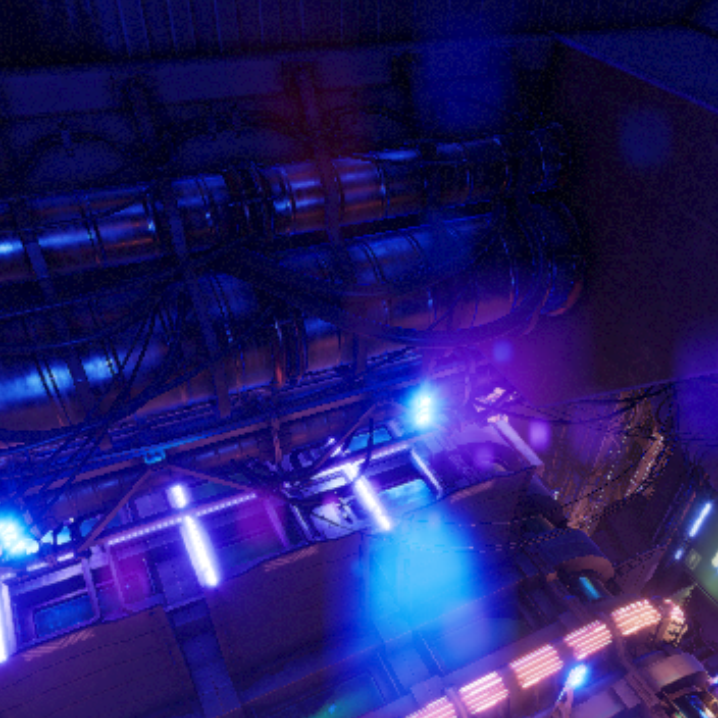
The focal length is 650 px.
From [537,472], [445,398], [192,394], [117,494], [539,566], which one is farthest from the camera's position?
[537,472]

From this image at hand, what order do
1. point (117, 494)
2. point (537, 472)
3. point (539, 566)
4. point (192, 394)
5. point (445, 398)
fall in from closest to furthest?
1. point (192, 394)
2. point (117, 494)
3. point (445, 398)
4. point (539, 566)
5. point (537, 472)

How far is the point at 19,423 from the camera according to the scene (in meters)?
7.86

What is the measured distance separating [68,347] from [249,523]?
49.4 ft

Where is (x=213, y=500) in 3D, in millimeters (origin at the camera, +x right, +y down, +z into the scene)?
(-3251, 3306, 14800)

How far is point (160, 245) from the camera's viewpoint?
8.42m

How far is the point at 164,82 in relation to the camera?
8.41m

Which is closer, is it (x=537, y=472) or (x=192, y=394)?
(x=192, y=394)

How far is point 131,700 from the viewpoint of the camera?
15282 millimetres

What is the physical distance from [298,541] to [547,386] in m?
12.0

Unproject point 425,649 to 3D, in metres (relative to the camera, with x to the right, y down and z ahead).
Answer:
(1.91, 8.39, 17.51)

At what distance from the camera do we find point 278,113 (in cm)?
919

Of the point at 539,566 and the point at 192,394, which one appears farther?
the point at 539,566

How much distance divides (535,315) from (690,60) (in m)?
4.04

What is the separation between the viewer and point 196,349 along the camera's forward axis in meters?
8.41

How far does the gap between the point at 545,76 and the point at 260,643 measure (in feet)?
46.1

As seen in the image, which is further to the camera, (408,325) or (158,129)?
(408,325)

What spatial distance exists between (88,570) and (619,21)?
18.3m

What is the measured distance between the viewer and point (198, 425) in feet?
47.2

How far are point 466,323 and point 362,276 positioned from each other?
189 cm

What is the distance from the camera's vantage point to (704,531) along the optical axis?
4118 cm

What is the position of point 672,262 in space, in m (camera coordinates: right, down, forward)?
(4.28, -1.26, 8.86)

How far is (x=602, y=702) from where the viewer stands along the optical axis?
15791 millimetres
